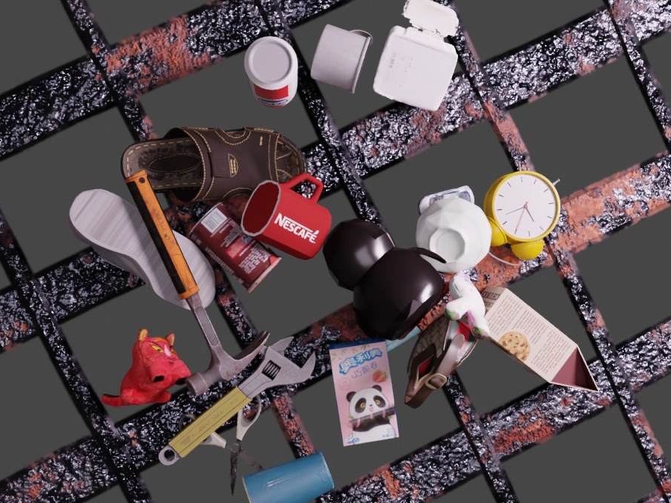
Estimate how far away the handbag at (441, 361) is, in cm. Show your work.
Endpoints: (467, 325), (404, 402)
True size ≈ 14.3 cm
Size in the image = √((467 - 404)² + (402 - 325)²) = 99 px
Focal length ≈ 690 px
Depth = focal length × true size / size in the image = 690 × 14.3 / 99 = 99.7 cm
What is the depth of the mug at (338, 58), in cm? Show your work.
Endpoints: (359, 29), (339, 88)
True size ≈ 9.1 cm
Size in the image = √((359 - 339)² + (88 - 29)²) = 62 px
Depth = focal length × true size / size in the image = 690 × 9.1 / 62 = 101.3 cm
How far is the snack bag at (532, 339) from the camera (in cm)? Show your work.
Endpoints: (482, 297), (598, 390)
True size ≈ 22.6 cm
Size in the image = √((598 - 482)² + (390 - 297)²) = 149 px
Depth = focal length × true size / size in the image = 690 × 22.6 / 149 = 104.7 cm
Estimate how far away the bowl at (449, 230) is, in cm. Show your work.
Endpoints: (452, 197), (452, 273)
True size ≈ 11.4 cm
Size in the image = 273 - 197 = 76 px
Depth = focal length × true size / size in the image = 690 × 11.4 / 76 = 103.5 cm
